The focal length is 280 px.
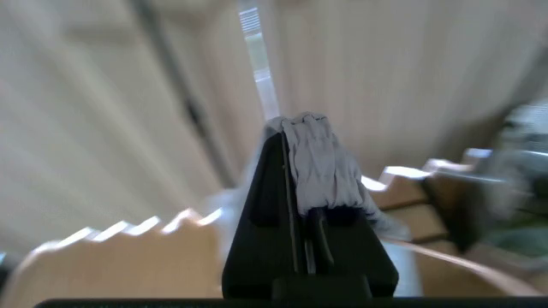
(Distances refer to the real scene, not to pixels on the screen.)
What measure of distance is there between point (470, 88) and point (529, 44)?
170mm

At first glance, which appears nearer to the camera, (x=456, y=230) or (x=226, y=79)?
(x=226, y=79)

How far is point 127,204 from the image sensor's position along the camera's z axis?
1.167m

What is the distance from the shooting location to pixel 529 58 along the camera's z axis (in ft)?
2.727

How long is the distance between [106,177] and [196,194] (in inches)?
13.16

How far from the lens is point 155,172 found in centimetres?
101.7

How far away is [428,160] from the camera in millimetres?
1164

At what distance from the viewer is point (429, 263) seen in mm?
1024

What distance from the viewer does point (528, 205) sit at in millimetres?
642

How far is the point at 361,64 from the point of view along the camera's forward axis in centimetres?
78.6

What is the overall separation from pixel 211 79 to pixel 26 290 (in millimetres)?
1340

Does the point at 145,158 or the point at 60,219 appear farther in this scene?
the point at 60,219

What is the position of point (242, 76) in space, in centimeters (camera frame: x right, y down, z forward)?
(-7.4, -20.8, 76.1)

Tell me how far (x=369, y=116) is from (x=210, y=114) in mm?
525

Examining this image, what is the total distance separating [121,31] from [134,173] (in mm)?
539

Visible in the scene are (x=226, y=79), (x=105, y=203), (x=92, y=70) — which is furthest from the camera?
(x=105, y=203)

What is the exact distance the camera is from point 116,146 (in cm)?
91.5

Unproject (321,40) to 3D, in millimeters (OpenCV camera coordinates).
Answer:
(129, -283, 703)

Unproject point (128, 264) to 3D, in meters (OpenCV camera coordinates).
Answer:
(-0.627, 0.498, 1.237)

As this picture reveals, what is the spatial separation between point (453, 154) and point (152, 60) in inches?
45.34

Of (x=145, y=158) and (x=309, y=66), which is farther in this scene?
(x=145, y=158)

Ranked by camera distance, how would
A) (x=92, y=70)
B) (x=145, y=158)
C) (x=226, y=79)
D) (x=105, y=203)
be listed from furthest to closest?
(x=105, y=203)
(x=145, y=158)
(x=226, y=79)
(x=92, y=70)

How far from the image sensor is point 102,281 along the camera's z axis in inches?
47.93
